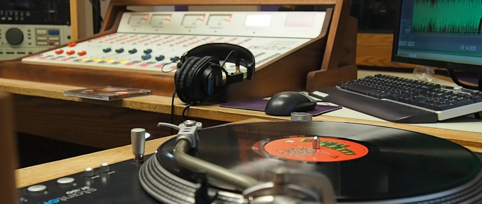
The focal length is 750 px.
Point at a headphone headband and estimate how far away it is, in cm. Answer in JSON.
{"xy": [224, 53], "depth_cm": 158.2}
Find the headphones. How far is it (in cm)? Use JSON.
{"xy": [210, 71], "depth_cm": 142.4}
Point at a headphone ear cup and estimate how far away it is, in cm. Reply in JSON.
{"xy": [183, 78], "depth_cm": 142.8}
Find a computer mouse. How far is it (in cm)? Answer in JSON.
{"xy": [289, 104], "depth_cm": 136.3}
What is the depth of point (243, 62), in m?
1.544
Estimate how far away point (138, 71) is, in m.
1.639
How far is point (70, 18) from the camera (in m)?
2.084
